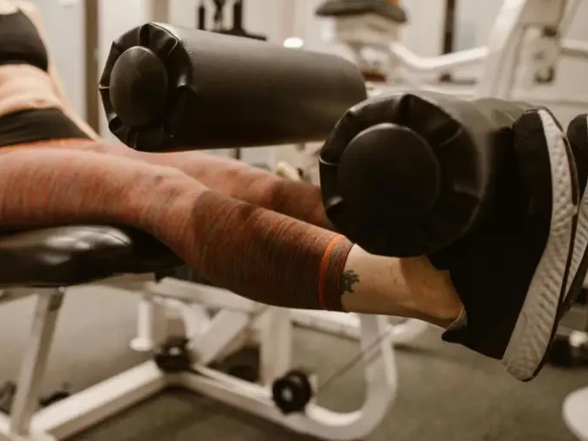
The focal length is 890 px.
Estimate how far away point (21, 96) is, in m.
1.626
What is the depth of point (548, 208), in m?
0.851
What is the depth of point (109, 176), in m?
1.232
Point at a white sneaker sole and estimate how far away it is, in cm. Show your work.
Position in the image: (549, 266)
Endpoints: (526, 380), (563, 132)
Size in the image = sqrt((563 - 526)^2 + (380 - 132)^2) = 251 px
Actual size ≈ 24.7 cm
Depth = focal length * actual size / size in the image = 890 * 24.7 / 251 = 87.6 cm
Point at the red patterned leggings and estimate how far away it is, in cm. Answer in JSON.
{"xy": [170, 208], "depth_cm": 113.5}
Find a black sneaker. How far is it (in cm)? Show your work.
Position in the image: (519, 252)
Endpoints: (497, 358), (547, 112)
Size in the image = sqrt((547 - 497)^2 + (358 - 112)^2) = 251 px
Actual size ≈ 24.7 cm
Depth = focal length * actual size / size in the image = 890 * 24.7 / 251 = 87.6 cm
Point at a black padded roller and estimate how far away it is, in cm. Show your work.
Position in the image: (221, 92)
Endpoints: (99, 86), (364, 97)
Size in the image = sqrt((364 - 99)^2 + (97 - 86)^2) = 265 px
Actual size ≈ 30.1 cm
Depth = focal length * actual size / size in the image = 890 * 30.1 / 265 = 101.1 cm
